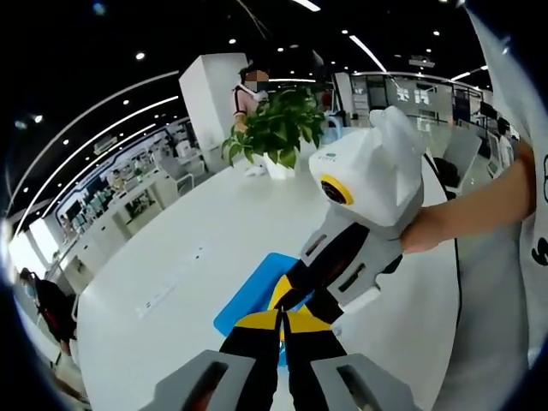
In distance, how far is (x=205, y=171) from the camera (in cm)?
240.0

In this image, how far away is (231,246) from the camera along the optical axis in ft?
1.54

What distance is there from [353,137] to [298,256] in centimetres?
30.9

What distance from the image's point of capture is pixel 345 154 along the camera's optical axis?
104 mm

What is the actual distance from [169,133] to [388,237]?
517.8 cm

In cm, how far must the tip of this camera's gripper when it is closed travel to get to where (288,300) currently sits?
5.6

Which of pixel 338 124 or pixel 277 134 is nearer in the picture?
pixel 277 134

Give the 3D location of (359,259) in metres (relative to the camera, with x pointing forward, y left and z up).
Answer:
(0.134, -0.061, -0.031)

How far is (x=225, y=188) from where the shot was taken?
80.8cm

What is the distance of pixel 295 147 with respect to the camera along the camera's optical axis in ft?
1.95

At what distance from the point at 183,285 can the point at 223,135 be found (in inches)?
111.62

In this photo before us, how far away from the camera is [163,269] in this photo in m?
0.45

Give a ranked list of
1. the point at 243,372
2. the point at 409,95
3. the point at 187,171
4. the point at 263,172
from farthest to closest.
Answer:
the point at 409,95 → the point at 187,171 → the point at 263,172 → the point at 243,372

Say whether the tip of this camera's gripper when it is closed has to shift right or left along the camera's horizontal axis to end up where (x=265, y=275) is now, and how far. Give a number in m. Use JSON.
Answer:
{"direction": "left", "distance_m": 0.037}

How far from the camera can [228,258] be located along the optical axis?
43.6cm

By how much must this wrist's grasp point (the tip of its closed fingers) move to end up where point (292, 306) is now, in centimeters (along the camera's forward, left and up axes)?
(5.4, -0.6, -2.7)

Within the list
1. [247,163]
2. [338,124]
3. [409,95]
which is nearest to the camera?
[338,124]

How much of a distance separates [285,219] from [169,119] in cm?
501.7

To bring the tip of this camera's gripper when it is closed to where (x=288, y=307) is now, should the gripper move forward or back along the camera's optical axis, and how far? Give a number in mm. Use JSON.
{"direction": "forward", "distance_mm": 54}

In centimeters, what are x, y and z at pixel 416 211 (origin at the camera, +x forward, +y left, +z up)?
(11.4, -10.5, 0.8)

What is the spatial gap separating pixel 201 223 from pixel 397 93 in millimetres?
5561

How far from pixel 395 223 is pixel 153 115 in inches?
212.21

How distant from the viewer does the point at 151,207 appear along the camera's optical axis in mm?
3120

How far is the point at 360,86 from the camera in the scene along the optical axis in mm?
3603

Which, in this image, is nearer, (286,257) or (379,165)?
(379,165)

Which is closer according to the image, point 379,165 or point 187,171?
point 379,165

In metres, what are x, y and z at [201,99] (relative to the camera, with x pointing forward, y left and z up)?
(2.343, 1.395, 2.087)
